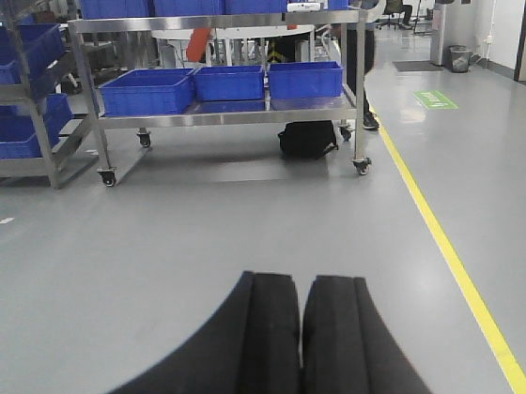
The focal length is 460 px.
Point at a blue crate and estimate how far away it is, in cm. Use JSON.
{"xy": [151, 91], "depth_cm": 244.7}
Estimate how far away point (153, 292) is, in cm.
167.4
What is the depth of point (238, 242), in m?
1.968
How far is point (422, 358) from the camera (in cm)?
134.6
